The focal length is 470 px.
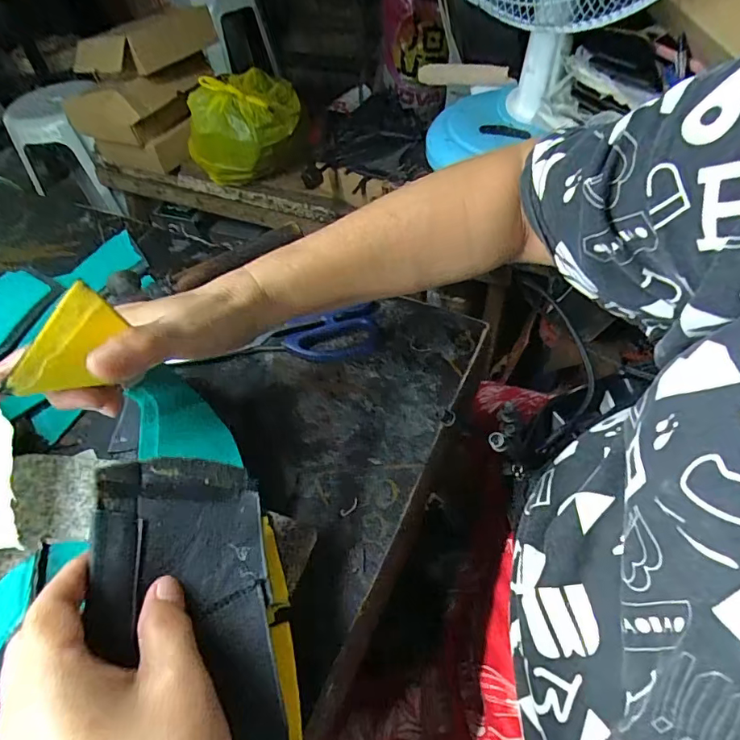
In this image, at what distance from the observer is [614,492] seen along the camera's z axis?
0.285 m

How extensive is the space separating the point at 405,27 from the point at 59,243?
1.677m

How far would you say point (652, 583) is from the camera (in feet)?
0.721

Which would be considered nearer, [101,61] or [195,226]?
[101,61]

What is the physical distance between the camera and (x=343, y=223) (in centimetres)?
30.9

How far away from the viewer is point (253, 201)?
1.144 m

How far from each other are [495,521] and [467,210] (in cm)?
32.3

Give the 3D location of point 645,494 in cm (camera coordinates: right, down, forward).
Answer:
(13.1, 5.9, 22.6)

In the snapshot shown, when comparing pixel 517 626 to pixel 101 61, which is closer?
pixel 517 626

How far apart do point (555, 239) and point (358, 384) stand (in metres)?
0.176

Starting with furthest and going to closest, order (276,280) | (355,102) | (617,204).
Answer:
(355,102)
(276,280)
(617,204)

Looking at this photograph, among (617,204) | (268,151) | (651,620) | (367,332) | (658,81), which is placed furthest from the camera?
(268,151)

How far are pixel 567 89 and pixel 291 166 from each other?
0.639 metres

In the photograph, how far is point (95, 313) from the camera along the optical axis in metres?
0.220

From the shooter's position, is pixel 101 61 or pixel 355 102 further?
pixel 355 102

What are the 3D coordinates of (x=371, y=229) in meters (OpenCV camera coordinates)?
(0.001, -0.092, 0.309)

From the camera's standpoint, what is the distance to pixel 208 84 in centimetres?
103.3

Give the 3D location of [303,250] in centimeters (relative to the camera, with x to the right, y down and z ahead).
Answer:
(-4.2, -7.6, 29.9)

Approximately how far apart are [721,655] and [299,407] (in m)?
0.279

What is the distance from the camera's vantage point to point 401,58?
1.820 m

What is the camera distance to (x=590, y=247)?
10.68 inches

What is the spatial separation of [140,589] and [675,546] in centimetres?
24.5

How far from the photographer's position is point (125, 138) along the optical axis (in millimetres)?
1126
